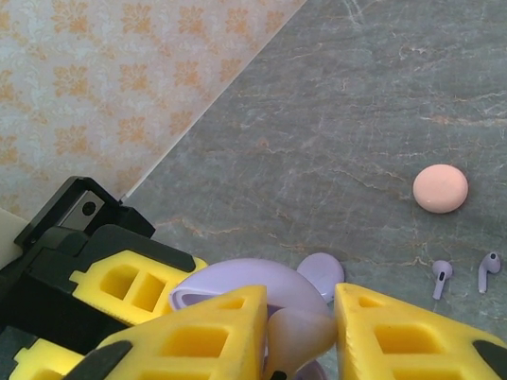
In an unmirrored copy of the camera image, which side of the pink round disc @ (441, 185) would the lilac round disc @ (323, 270) appear on: left or right? -> left
Suppose I flip the picture like a mirror. Where does the lilac earbud @ (491, 263) land relative to the lilac round disc @ (323, 270): right or left? -> left
Which side edge of the image is the lilac earbud @ (491, 263) close to, left or right? -> right
